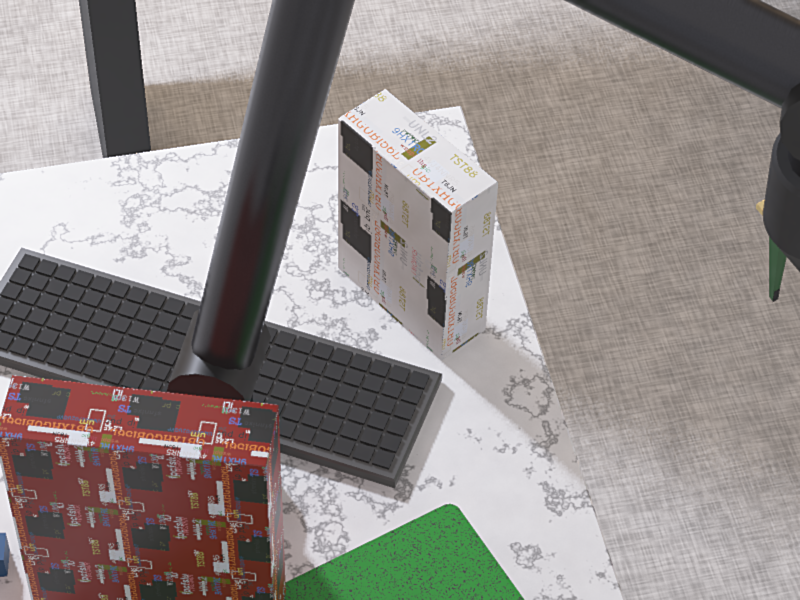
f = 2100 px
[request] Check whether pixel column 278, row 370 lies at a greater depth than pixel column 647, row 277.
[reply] No.
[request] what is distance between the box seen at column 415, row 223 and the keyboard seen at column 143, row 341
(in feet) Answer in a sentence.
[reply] From the box seen at column 415, row 223 to the keyboard seen at column 143, row 341 it is 1.0 ft.
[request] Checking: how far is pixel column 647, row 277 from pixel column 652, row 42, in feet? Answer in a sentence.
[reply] Pixel column 652, row 42 lies at a distance from pixel column 647, row 277 of about 5.9 ft.
